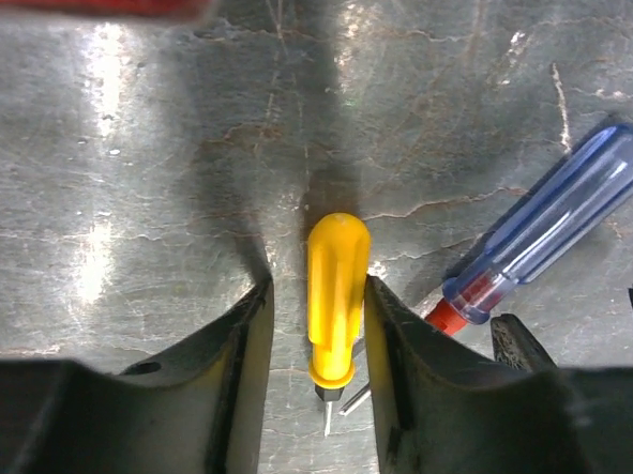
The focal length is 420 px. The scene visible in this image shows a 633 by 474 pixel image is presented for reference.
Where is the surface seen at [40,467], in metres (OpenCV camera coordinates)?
(-0.021, 0.018, 0.032)

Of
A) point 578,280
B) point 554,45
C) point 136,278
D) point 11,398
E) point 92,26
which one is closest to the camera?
point 11,398

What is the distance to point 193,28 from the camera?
9.1 centimetres

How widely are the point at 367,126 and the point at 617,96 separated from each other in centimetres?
7.8

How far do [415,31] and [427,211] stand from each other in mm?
59

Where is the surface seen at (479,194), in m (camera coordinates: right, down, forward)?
(0.054, -0.014, 0.139)

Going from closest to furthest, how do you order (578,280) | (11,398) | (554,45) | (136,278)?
1. (11,398)
2. (554,45)
3. (136,278)
4. (578,280)

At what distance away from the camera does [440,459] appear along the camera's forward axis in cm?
6.0

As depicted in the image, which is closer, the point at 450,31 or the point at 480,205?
the point at 450,31

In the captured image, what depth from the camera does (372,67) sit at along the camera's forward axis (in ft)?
0.34

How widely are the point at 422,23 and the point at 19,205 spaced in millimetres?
114

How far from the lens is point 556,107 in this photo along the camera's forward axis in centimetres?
12.2

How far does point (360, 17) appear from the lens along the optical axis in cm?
9.6

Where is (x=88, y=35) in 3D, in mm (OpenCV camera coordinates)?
(-49, -43, 89)

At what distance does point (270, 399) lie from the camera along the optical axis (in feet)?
0.67

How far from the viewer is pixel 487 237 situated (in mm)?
153

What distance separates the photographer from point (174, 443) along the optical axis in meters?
0.06

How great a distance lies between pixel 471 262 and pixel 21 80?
5.85 inches

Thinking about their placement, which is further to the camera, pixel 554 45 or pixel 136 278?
pixel 136 278

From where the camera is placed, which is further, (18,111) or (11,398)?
(18,111)

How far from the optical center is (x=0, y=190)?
109 mm

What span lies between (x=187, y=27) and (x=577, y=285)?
0.19 metres

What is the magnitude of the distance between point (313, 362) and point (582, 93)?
13.1 cm
